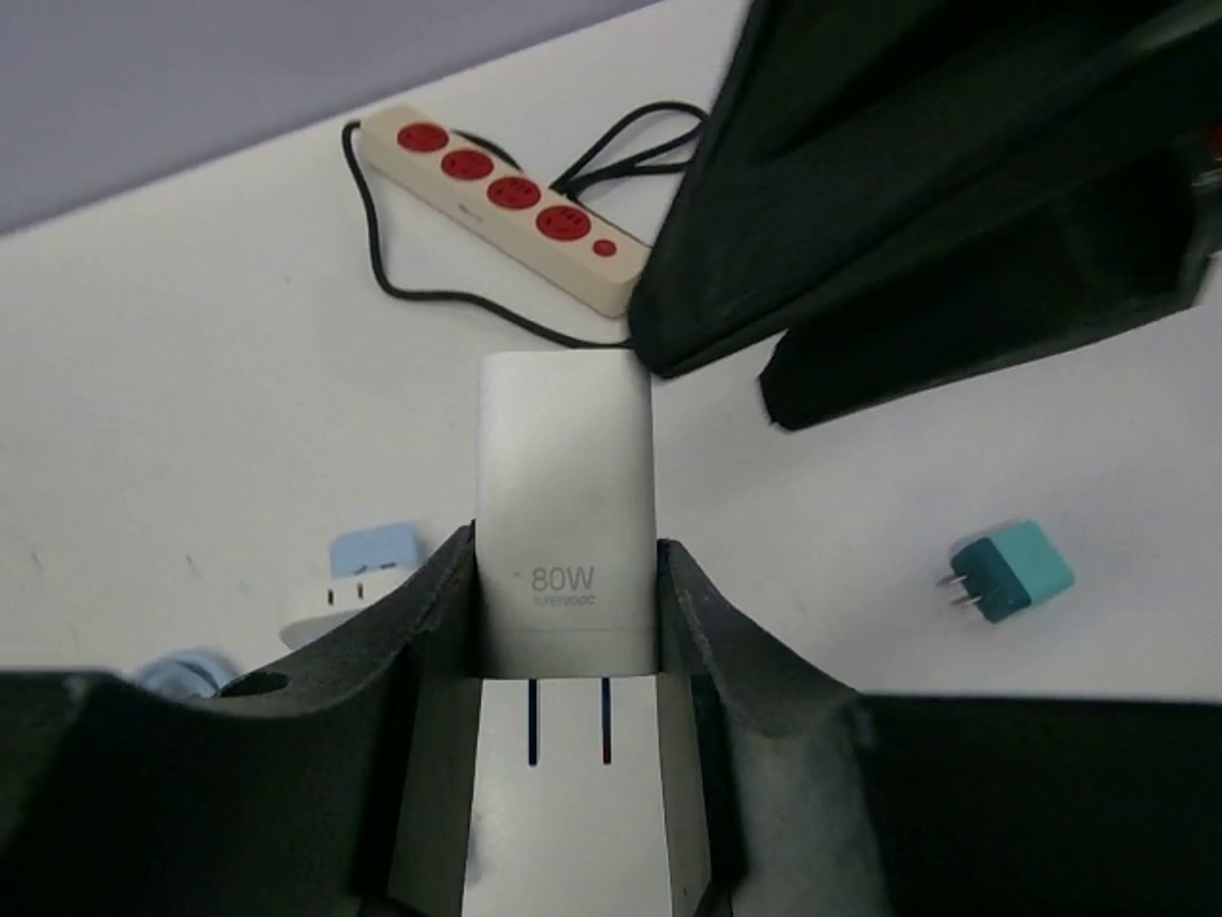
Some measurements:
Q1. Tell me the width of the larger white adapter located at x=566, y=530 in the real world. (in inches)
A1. 1.2 inches

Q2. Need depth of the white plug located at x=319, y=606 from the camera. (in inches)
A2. 12.3 inches

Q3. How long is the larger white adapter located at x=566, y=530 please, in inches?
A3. 2.1 inches

